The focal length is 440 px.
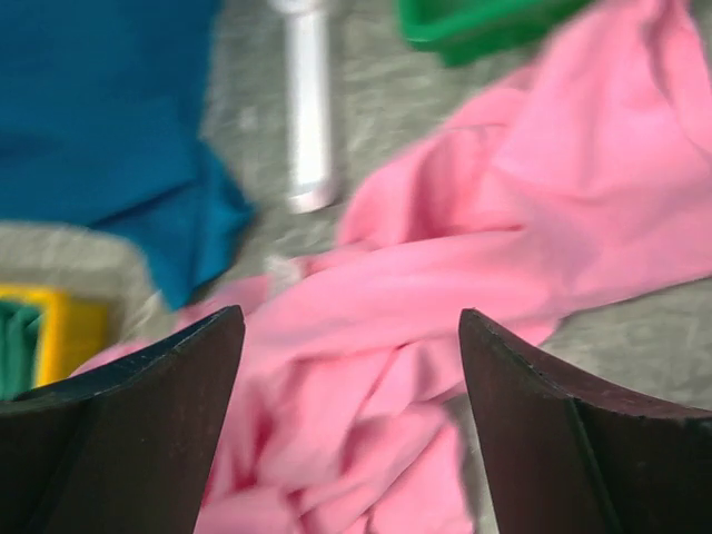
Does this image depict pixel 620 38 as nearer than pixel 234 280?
Yes

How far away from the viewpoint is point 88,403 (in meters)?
0.070

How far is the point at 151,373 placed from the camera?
0.292 feet

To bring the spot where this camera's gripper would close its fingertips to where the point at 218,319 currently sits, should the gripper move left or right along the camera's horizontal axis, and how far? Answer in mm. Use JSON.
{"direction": "left", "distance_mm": 37}

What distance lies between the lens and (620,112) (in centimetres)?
26.2

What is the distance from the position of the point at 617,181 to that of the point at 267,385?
240 mm

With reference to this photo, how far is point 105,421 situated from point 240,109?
36.2cm

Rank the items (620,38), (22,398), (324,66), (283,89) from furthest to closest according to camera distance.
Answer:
(283,89)
(324,66)
(620,38)
(22,398)

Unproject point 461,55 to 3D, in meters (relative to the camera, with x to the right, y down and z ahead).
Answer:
(0.065, -0.141, 0.292)

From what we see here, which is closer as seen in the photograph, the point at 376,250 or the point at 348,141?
the point at 376,250

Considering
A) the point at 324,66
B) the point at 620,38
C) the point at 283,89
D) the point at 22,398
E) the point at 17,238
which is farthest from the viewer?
the point at 17,238

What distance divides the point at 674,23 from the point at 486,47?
4.24 inches

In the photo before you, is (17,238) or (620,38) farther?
(17,238)

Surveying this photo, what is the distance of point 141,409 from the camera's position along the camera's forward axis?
0.083m

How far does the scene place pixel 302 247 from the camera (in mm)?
350

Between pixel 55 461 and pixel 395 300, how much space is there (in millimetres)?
195

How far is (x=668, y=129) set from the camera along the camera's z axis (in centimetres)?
25.3

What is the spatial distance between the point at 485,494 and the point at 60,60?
1.350ft

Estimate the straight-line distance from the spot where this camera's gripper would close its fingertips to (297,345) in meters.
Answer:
0.121

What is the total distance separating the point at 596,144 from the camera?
261 mm

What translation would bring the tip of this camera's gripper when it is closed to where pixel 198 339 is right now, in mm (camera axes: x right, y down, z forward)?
(-37, 1, -38)

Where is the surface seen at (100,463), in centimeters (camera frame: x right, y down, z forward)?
(-4.3, 3.2, 7.1)

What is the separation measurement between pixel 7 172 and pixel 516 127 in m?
0.329

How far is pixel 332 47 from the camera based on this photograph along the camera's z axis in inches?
13.56

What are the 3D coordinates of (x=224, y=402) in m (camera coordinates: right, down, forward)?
(-0.042, 0.041, 0.129)

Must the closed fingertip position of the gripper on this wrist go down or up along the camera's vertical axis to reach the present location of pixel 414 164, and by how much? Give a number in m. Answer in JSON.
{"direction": "up", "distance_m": 0.080}

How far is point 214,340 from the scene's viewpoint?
0.121 metres
